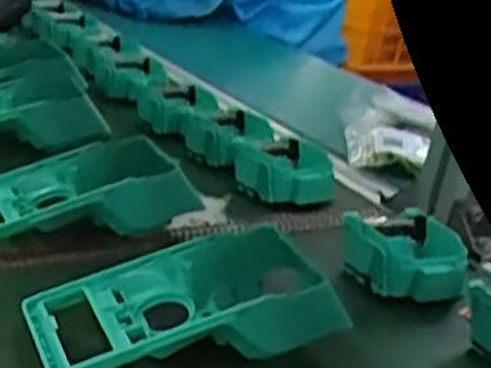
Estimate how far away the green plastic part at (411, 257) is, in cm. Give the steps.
Endpoints: (343, 253), (468, 254)
Actual span ≈ 9.2 cm
Apparent span = √((468 - 343)² + (254 - 253)²) = 125 px
Focal length ≈ 830 px
Depth = focal length · actual span / apparent span = 830 · 9.2 / 125 = 61.1 cm
